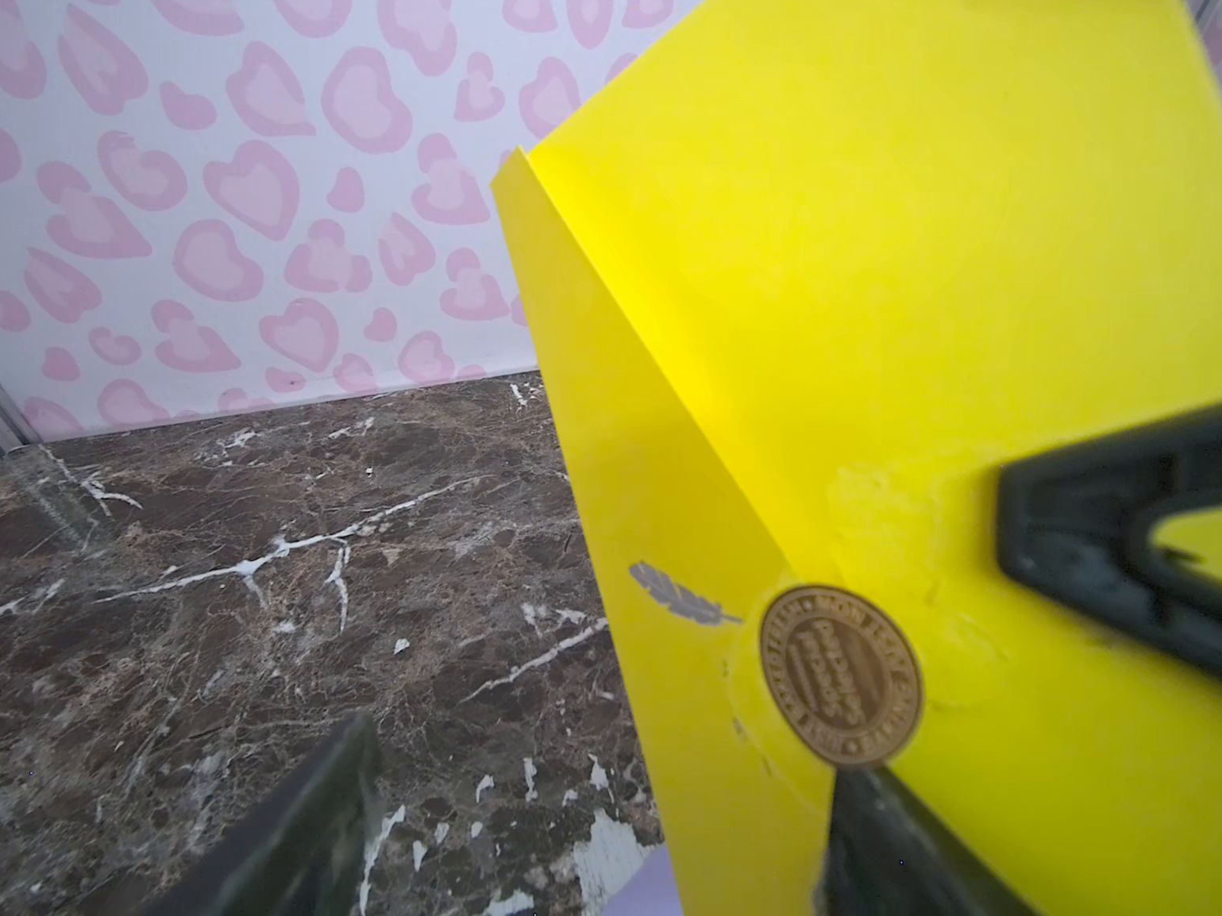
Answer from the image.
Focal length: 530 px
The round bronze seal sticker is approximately 2.1 centimetres in width.
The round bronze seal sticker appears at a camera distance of 7.3 centimetres.
